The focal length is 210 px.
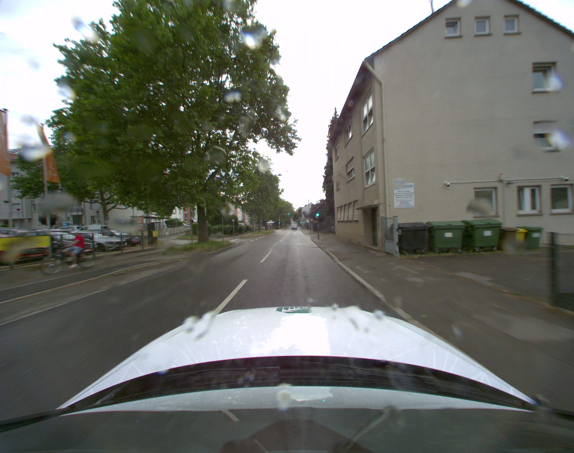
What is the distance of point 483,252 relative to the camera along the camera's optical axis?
9.26 m

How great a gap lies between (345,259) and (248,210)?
28.7 m

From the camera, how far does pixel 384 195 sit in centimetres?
1003

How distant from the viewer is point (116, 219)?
3839 centimetres

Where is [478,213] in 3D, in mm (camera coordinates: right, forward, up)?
(9308, 10674, 598)

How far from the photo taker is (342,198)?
18.9 metres

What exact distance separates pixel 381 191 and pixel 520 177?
6.73 m

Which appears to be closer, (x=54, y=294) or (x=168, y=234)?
(x=54, y=294)

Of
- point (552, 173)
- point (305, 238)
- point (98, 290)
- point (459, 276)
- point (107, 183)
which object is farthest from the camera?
point (305, 238)

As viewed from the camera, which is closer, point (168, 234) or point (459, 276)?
point (459, 276)

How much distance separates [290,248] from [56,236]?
12380 millimetres

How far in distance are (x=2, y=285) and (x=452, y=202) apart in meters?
17.8

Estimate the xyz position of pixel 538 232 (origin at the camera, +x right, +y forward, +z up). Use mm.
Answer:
(11142, 9654, -340)

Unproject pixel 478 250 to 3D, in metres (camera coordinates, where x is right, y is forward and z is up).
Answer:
(8.30, 9.52, -1.08)

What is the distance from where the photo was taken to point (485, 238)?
372 inches

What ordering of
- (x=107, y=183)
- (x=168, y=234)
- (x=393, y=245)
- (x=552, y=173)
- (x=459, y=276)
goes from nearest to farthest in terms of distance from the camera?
(x=459, y=276) → (x=393, y=245) → (x=552, y=173) → (x=107, y=183) → (x=168, y=234)

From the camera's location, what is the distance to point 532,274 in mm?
5626

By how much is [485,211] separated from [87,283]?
16.6 metres

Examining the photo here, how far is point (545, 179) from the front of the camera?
10471 mm

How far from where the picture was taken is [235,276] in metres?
6.65

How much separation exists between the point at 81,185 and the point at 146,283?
2985 cm

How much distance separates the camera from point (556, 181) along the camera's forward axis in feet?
34.2
